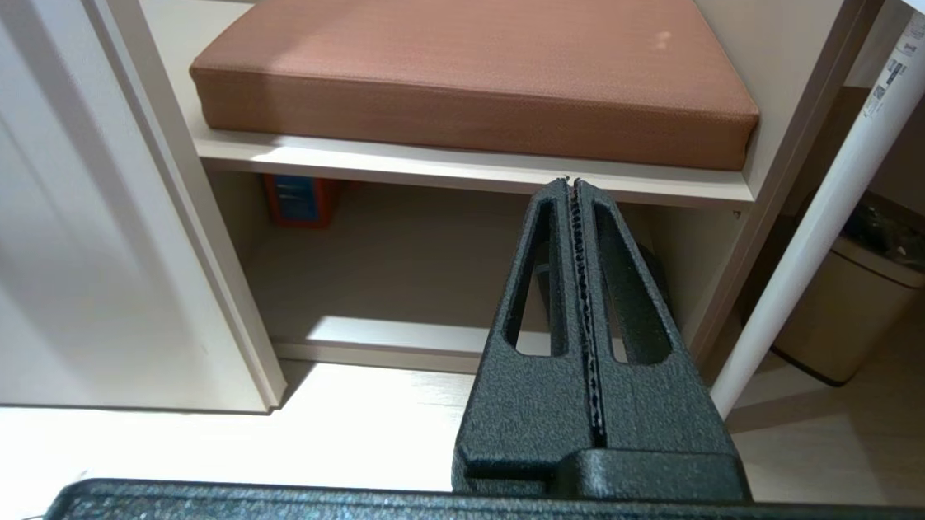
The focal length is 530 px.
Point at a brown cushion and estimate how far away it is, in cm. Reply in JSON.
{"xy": [475, 51], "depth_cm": 68.7}
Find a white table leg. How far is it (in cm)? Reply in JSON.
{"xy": [813, 231], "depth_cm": 57.6}
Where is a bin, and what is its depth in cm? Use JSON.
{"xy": [862, 289], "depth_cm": 82.3}
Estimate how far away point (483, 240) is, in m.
1.078
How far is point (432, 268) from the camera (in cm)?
101.7
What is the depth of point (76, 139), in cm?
51.6
